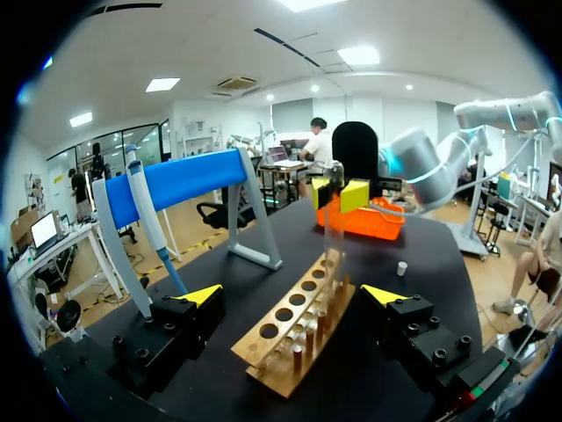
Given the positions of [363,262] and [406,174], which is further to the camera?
[363,262]

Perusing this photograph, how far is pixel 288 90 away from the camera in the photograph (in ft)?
13.401

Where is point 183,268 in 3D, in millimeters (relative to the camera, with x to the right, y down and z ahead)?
(-278, 126, 416)

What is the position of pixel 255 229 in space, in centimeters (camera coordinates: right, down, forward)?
(-11.7, 3.1, 61.7)

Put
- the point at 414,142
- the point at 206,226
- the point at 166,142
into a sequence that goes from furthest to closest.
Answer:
the point at 166,142
the point at 206,226
the point at 414,142

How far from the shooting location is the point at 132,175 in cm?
16.4

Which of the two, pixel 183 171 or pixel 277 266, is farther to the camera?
pixel 277 266

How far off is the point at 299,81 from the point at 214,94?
208.3 centimetres

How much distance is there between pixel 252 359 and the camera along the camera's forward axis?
0.484 ft

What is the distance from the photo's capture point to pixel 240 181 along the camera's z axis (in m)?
0.348

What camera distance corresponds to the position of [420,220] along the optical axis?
0.620 m

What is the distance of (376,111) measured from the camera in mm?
3994

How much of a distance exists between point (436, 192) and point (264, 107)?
21.284ft

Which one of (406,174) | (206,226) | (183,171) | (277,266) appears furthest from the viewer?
(206,226)

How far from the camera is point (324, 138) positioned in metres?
2.328

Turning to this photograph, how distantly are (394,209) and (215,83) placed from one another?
14.131 ft

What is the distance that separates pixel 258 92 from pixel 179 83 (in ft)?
6.737

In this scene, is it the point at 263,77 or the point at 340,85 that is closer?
the point at 263,77

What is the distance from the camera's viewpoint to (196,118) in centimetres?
385.8

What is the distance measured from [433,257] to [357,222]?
256mm

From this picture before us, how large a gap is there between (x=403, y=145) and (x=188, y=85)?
427.8 centimetres

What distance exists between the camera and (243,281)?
382 millimetres

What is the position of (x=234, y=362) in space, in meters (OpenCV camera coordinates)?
(-0.081, 0.210, 0.207)
